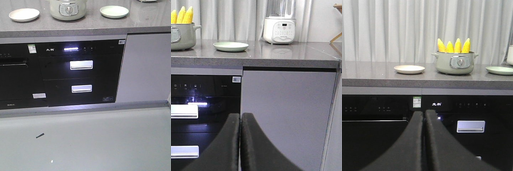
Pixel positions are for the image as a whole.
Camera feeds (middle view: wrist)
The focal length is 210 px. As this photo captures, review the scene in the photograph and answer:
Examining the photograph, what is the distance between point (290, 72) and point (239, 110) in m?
0.32

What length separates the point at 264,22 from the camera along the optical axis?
1.51m

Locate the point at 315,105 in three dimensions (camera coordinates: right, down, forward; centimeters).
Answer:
(30.0, 10.3, 110.1)

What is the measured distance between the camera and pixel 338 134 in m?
1.05

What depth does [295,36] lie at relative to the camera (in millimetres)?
1593

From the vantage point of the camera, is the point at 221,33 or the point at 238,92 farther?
the point at 221,33

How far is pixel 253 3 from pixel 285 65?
70.8 centimetres

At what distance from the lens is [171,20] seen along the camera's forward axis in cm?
111.4

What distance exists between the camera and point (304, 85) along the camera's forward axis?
41.49 inches

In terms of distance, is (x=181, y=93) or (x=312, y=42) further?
(x=312, y=42)

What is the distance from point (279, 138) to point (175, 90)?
59.9cm

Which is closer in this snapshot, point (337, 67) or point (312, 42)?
point (337, 67)

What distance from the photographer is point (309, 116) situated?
1120 mm

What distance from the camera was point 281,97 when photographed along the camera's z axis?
3.488 ft

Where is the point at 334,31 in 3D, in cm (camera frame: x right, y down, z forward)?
(59.5, -40.9, 162.5)

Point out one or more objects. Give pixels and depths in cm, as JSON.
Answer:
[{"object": "white blender", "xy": [279, 16], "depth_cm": 139.9}]

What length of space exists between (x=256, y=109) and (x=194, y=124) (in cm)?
33.1

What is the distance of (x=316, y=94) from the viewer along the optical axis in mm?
1078
